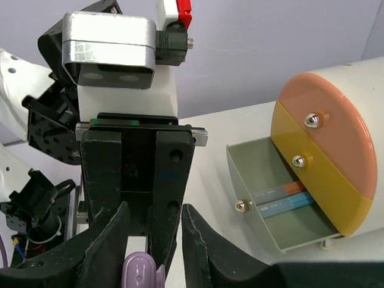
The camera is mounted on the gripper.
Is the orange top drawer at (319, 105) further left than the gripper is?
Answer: No
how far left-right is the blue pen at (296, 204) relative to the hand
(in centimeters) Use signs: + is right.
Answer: 22.5
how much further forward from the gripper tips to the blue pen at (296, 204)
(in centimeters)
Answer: 20.3
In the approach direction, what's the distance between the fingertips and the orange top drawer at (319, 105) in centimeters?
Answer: 22.5
